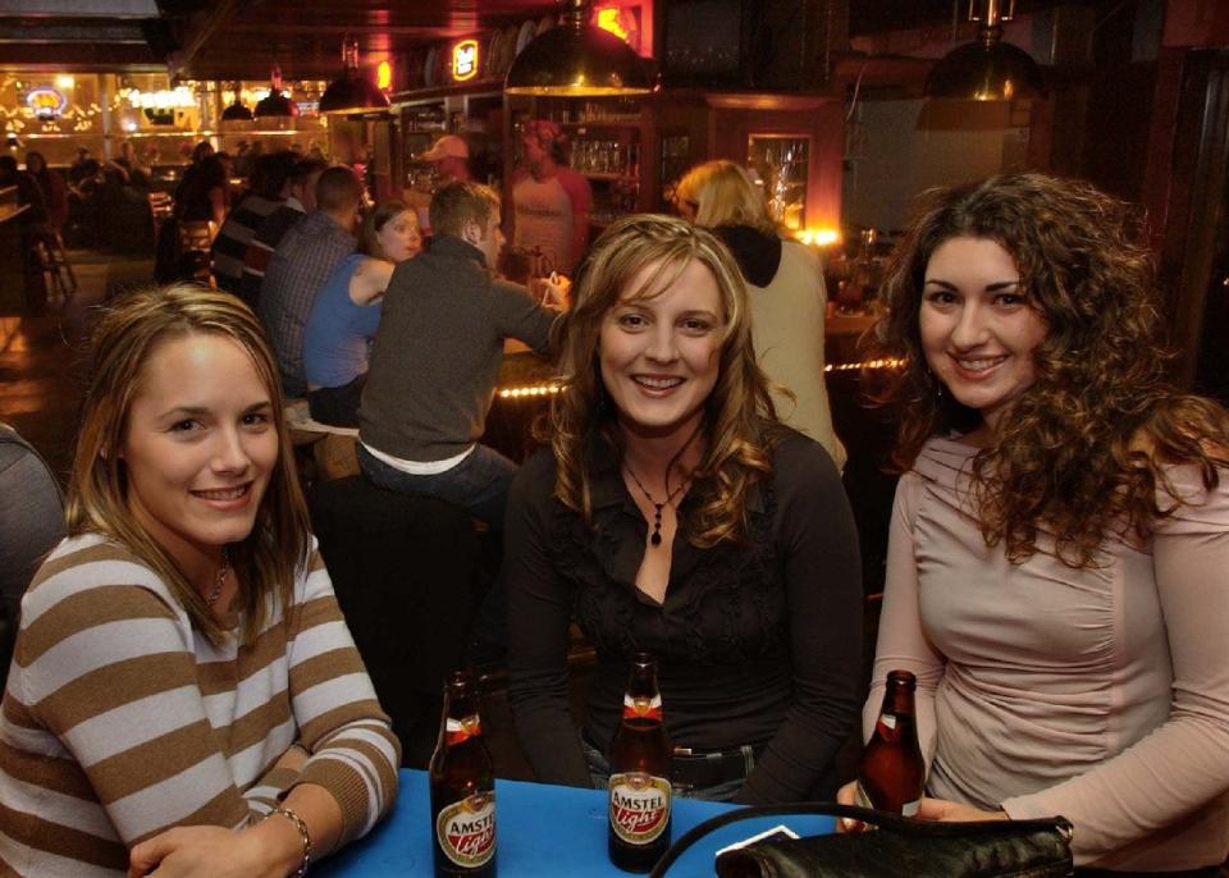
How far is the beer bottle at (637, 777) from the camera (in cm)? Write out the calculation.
Edges: (641, 653), (639, 874)
True span ~ 27.0 cm
Apparent span = sqrt((641 - 639)**2 + (874 - 653)**2) = 221 px
Focal length ~ 1020 px
Distance = focal length * true span / apparent span = 1020 * 27.0 / 221 = 124.6 cm
